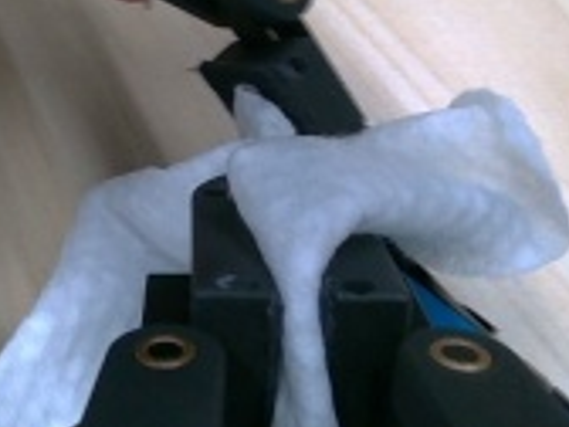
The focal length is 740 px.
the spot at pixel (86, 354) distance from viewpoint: 8.9 centimeters
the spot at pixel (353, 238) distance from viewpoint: 8.6 centimeters
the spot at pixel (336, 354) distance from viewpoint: 7.4 centimeters
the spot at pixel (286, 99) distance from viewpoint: 11.2 centimeters
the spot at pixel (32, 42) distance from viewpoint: 16.4 centimeters
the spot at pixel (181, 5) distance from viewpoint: 11.1 centimeters
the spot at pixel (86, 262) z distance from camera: 9.2 centimeters
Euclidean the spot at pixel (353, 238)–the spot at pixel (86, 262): 3.4 centimeters
